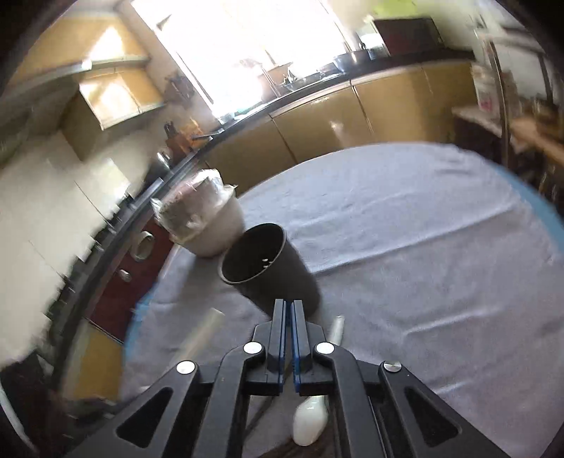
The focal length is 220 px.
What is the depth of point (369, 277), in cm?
24.3
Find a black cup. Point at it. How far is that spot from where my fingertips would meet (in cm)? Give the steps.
Where the fingertips would meet: at (287, 308), depth ≈ 12.9 cm
Black cup: at (257, 255), depth ≈ 24.7 cm
Ahead = object depth - fingertip depth = 24.7 - 12.9 = 11.8 cm
Right of the fingertips ≈ -3.4 cm
Down from the fingertips ≈ -2.9 cm
Distance = √(ahead² + right² + down²) = √(11.8² + (-3.4)² + (-2.9)²) = 12.6 cm
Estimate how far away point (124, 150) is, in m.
1.111
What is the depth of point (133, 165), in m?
1.179
